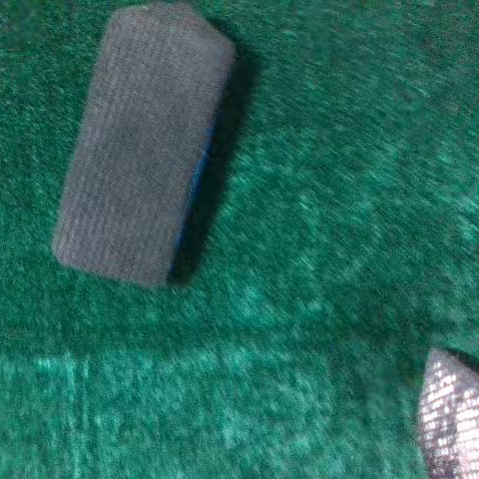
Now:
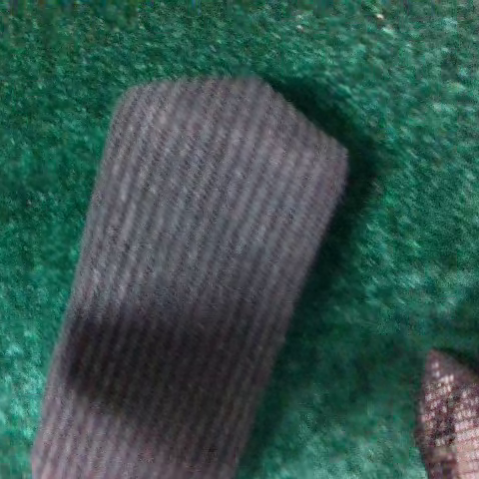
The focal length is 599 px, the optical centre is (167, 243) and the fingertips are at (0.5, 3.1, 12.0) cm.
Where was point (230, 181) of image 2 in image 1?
[169, 53]
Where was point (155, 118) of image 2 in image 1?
[130, 22]
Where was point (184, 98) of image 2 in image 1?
[145, 11]
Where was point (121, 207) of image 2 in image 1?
[110, 69]
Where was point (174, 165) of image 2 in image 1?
[139, 45]
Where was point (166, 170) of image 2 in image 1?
[135, 48]
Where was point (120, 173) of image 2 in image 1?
[110, 51]
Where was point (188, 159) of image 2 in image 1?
[147, 41]
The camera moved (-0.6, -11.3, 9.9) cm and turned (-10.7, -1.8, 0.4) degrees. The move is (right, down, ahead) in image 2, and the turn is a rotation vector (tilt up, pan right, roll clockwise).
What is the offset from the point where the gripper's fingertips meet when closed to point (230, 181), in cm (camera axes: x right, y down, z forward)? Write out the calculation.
Same point in image 1: (169, 53)
Lens distortion: small
With the camera's turn undone = (169, 53) rotated by (10.7, 1.8, -0.4) degrees = (187, -80)
Shift in y = -80 - 181 = -261 px
Pixels from centre = -80 - 243 = -323 px
Depth = (focal length * move down - pixels from centre * move ahead) / shift = (599 * (-11.3) - (-323) * 9.9) / (-261) = (-6768.7 - (-3197.7)) / (-261) = -3571 / (-261) = 13.7 cm
Right of the camera = (x - centre x) * depth / focal length = (230 - 167) * 13.7 / 599 = 1.4 cm
Down from the camera = (y - centre y) * depth / focal length = (181 - 243) * 13.7 / 599 = -1.4 cm
Offset = (right, down, depth) - fingertips = (1.4, -1.4, 13.7) - (0.5, 3.1, 12.0) = (0.9, -4.5, 1.7) cm
Between the fingers? no
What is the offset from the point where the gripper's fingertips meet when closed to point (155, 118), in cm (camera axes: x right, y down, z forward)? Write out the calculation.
Same point in image 1: (130, 22)
Lens distortion: small
With the camera's turn undone = (130, 22) rotated by (10.7, 1.8, -0.4) degrees = (144, -116)
Shift in y = -116 - 118 = -234 px
Pixels from centre = -116 - 243 = -359 px
Depth = (focal length * move down - pixels from centre * move ahead) / shift = (599 * (-11.3) - (-359) * 9.9) / (-234) = (-6768.7 - (-3554.1)) / (-234) = -3214.6 / (-234) = 13.7 cm
Right of the camera = (x - centre x) * depth / focal length = (155 - 167) * 13.7 / 599 = -0.3 cm
Down from the camera = (y - centre y) * depth / focal length = (118 - 243) * 13.7 / 599 = -2.9 cm
Offset = (right, down, depth) - fingertips = (-0.3, -2.9, 13.7) - (0.5, 3.1, 12.0) = (-0.8, -6.0, 1.7) cm
Between the fingers? no
